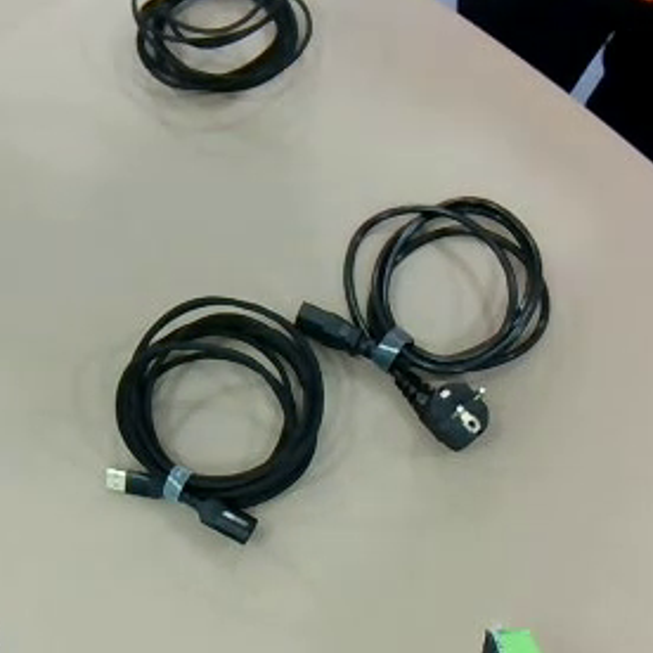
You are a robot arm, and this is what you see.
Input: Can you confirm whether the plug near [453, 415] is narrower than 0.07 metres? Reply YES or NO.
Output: YES
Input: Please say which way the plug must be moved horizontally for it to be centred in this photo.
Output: left
